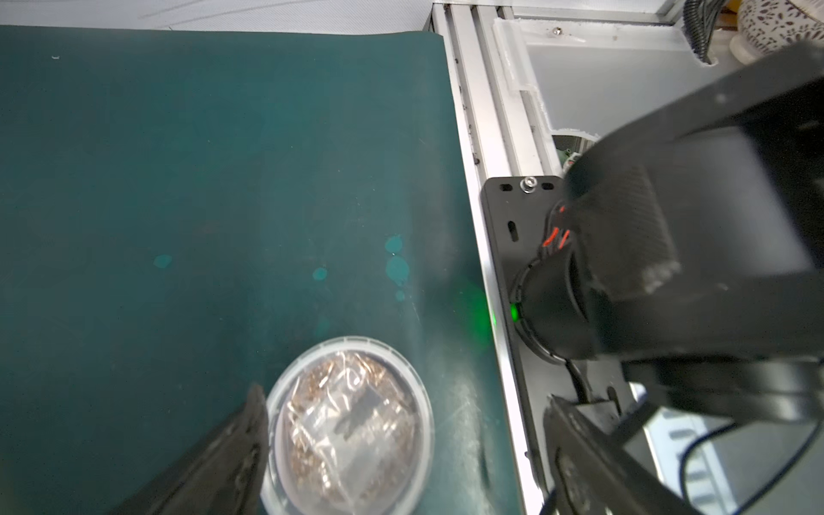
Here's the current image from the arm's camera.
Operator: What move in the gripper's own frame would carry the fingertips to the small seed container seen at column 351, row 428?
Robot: left by 2.2cm, down by 2.4cm, forward by 1.1cm
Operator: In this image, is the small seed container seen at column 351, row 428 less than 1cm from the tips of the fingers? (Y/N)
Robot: N
